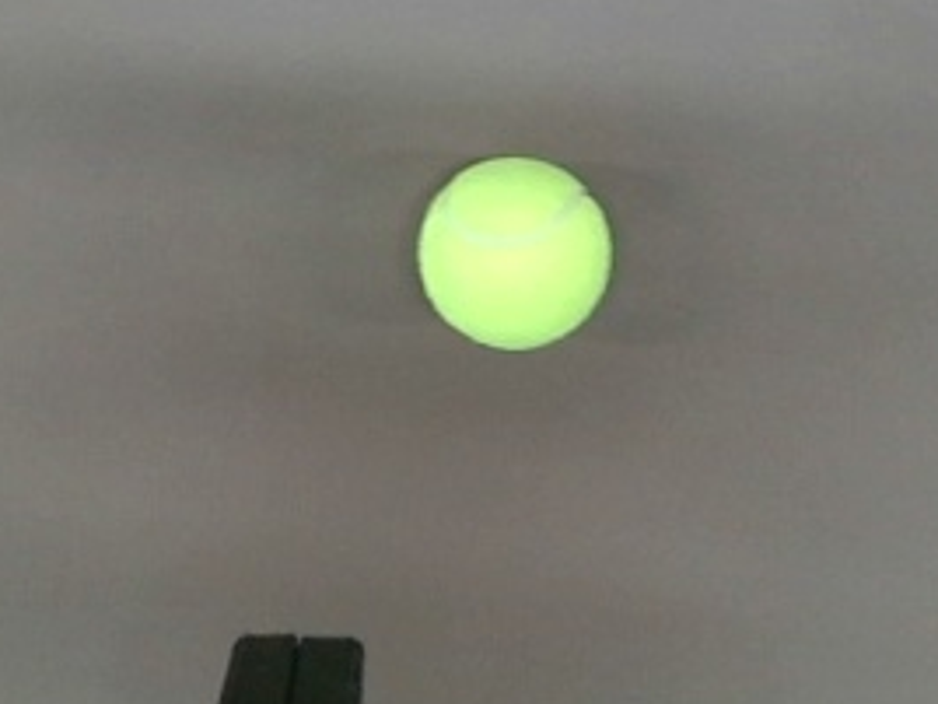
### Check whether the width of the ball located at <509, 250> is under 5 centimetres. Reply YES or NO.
NO.

